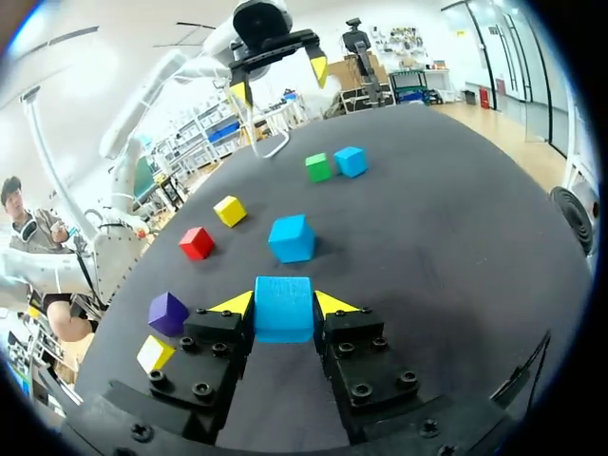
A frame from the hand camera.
The distance from the camera to the blue cube @ (x=284, y=310) is 0.089 m.
Between pixel (x=346, y=93) and pixel (x=339, y=237), the lens is nearest to pixel (x=339, y=237).
As far as I can tell, pixel (x=257, y=163) is 0.457 m from the camera.
From the lens, pixel (x=445, y=158) is about 0.209 m away.
Of pixel (x=235, y=89) and pixel (x=461, y=180), the one nearer the lens is pixel (x=461, y=180).
The estimated depth of pixel (x=309, y=110) from the camera is 3.678 m.
